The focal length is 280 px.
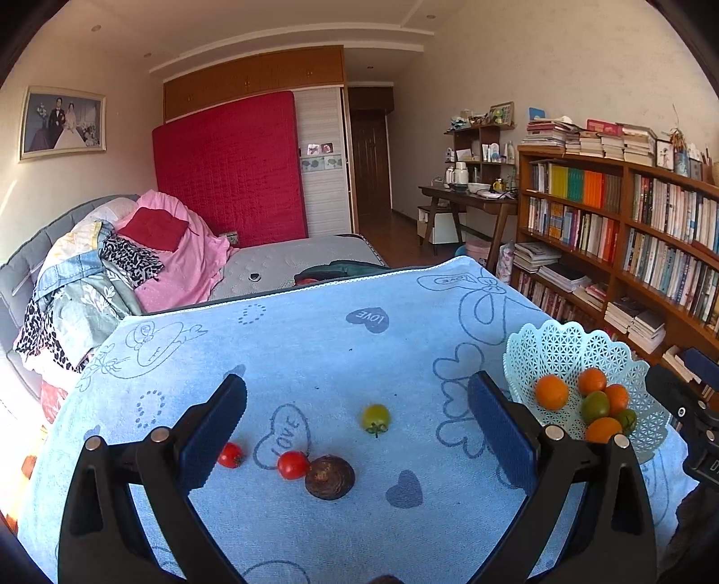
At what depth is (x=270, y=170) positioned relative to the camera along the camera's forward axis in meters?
2.66

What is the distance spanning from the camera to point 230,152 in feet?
8.23

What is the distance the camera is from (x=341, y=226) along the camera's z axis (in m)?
3.38

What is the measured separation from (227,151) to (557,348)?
324.6 centimetres

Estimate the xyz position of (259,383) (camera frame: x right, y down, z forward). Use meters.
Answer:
(-0.119, 0.106, 0.313)

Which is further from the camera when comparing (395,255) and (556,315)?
(395,255)

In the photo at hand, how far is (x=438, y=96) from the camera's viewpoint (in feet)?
8.52

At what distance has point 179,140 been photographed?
2.36 m

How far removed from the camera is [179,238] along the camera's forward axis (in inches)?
58.29

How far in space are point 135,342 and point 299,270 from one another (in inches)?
49.02

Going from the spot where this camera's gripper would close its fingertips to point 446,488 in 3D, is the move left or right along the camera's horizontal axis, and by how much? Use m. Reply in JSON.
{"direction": "right", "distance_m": 0.076}

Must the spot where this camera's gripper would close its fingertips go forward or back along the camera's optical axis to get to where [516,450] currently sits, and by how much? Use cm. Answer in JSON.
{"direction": "back", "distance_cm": 6.5}

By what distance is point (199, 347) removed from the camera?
37.3 centimetres

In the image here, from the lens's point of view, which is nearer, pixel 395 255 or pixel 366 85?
pixel 395 255

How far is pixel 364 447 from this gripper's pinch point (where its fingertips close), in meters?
0.15

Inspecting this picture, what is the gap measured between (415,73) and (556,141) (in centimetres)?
304.3

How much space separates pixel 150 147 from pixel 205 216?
1.22 metres

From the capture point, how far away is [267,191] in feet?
8.98

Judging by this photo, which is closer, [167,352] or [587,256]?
[167,352]

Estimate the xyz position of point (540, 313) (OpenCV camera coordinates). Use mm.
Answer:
(307, 29, 390)

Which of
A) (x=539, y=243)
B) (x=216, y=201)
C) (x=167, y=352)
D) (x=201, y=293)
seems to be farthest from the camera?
(x=216, y=201)

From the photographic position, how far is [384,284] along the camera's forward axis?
1.769ft

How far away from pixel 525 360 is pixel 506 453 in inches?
9.38

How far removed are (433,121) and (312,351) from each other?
11.787 feet

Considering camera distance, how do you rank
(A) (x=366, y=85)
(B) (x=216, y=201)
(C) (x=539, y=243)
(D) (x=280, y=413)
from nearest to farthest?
(D) (x=280, y=413) < (C) (x=539, y=243) < (B) (x=216, y=201) < (A) (x=366, y=85)

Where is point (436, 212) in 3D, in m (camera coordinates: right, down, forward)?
(0.817, -0.862, 2.672)

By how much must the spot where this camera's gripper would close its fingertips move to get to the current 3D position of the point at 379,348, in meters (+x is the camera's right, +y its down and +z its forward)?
(0.031, 0.033, 0.230)
